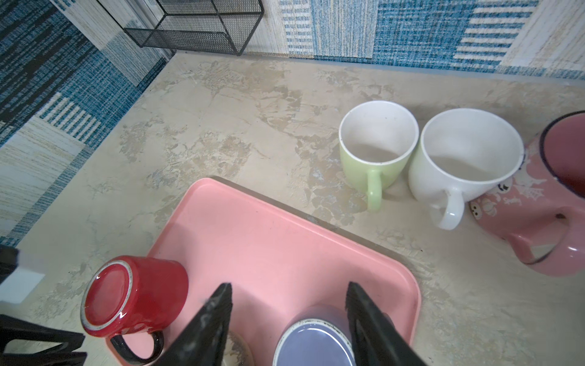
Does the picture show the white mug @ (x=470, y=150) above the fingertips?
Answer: yes
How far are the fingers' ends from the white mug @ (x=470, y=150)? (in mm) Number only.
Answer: 270
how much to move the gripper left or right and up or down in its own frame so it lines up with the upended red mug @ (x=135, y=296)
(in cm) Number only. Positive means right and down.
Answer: [-17.4, 12.9]
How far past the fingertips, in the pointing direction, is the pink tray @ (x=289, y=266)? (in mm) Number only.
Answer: 145
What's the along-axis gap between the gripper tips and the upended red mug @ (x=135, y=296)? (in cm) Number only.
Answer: 9.4
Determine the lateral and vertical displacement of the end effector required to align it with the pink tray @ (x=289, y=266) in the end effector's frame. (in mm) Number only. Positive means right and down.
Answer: [3, 142]
